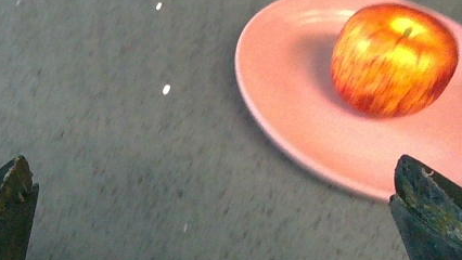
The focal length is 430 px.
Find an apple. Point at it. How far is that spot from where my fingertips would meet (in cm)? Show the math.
Where the fingertips would meet: at (204, 162), depth ≈ 10.2 cm
Apple: at (395, 60), depth ≈ 24.8 cm
Forward = object depth - fingertip depth = 24.8 - 10.2 = 14.6 cm
Right of the fingertips ≈ 12.3 cm
Down from the fingertips ≈ -2.8 cm
Straight-line distance = √(forward² + right² + down²) = √(14.6² + 12.3² + (-2.8)²) = 19.3 cm
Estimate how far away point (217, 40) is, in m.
0.36
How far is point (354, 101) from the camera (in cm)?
27.5
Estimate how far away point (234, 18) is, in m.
0.38
